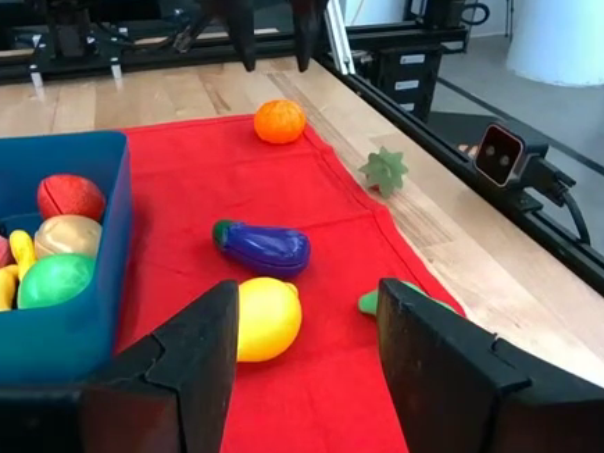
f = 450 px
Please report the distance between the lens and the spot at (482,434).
6.4 cm

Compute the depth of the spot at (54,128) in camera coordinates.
48.6 cm

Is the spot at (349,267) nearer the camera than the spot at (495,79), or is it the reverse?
the spot at (349,267)

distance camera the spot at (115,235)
26.2 cm

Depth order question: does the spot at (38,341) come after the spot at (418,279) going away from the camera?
no

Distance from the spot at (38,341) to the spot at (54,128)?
36.1 cm

